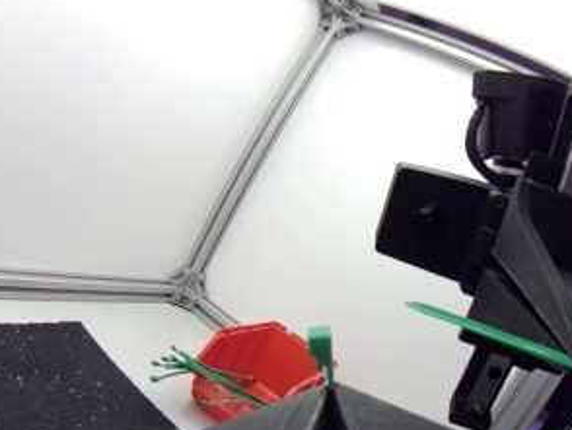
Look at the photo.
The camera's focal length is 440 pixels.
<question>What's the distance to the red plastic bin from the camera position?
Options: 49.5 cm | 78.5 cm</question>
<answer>78.5 cm</answer>
